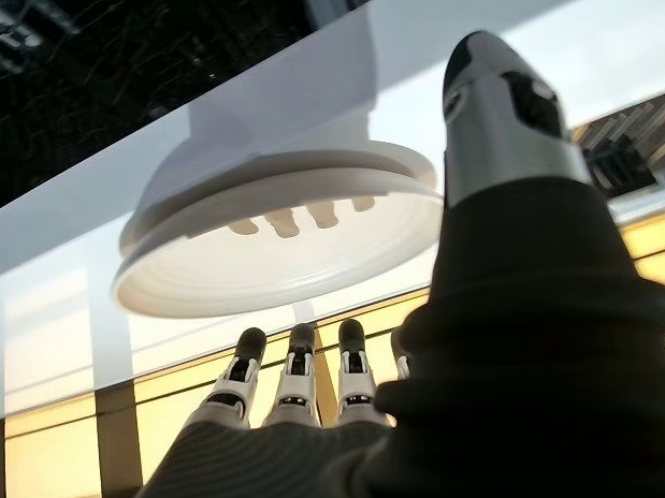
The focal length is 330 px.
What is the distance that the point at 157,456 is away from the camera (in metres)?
0.749

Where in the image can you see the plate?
(286, 248)

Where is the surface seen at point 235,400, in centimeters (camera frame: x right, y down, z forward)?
(-3.0, 4.7, 10.0)

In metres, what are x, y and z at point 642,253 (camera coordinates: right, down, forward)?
(0.532, 0.009, 0.580)

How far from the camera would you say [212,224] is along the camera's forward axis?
12.4cm

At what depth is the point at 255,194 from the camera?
0.130 meters

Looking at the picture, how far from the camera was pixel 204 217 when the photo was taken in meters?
0.127

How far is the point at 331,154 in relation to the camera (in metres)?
0.150

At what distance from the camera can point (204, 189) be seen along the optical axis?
14.8cm

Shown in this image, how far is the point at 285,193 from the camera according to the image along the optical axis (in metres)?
0.129

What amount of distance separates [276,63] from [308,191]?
0.059 metres

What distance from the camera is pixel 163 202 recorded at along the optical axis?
14.9 centimetres

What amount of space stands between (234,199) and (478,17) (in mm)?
113
